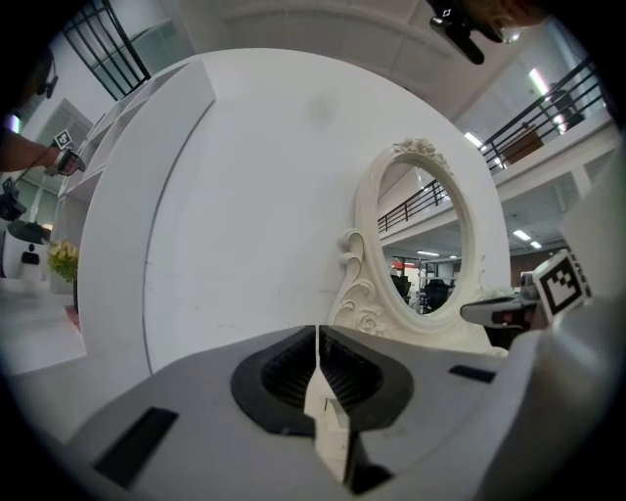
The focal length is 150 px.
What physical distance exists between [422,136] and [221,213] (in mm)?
949

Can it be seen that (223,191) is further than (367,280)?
Yes

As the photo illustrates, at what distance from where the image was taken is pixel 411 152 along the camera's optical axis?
1.394 ft

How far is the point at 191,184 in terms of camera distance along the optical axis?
1.335 ft

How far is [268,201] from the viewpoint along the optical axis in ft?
1.381

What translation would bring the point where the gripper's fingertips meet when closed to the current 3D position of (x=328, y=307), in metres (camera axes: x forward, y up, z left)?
(0.282, -0.103, -0.030)

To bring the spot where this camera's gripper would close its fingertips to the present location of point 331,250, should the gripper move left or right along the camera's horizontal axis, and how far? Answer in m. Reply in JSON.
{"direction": "right", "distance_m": 0.039}

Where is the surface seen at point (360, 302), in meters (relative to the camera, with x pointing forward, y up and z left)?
(0.350, -0.130, -0.115)

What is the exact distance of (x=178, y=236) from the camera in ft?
1.243

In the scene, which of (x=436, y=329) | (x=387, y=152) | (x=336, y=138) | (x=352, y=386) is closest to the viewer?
(x=352, y=386)

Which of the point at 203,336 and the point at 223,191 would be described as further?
the point at 223,191

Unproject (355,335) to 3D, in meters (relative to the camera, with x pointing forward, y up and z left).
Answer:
(0.088, -0.056, -0.027)

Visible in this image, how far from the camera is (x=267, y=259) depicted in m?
0.397

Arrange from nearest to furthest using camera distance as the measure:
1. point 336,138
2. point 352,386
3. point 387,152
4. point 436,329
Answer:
point 352,386, point 436,329, point 387,152, point 336,138

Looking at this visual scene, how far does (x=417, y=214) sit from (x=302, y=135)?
4485 millimetres

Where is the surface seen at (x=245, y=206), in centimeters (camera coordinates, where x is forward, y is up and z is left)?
(41.2, 13.4, 21.0)

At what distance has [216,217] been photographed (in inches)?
15.75

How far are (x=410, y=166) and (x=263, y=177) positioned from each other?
552 mm

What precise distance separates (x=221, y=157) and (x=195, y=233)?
29.4 cm

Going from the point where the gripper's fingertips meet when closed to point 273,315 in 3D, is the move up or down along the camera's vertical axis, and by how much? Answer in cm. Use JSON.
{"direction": "down", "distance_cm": 12.2}

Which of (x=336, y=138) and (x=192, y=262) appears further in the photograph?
(x=336, y=138)

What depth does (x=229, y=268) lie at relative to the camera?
0.383 m

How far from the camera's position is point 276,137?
0.459m

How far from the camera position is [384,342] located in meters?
0.073

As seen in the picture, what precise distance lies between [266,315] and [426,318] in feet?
1.514

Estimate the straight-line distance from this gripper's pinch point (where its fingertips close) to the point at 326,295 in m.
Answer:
0.296

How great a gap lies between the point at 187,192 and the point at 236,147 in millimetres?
241
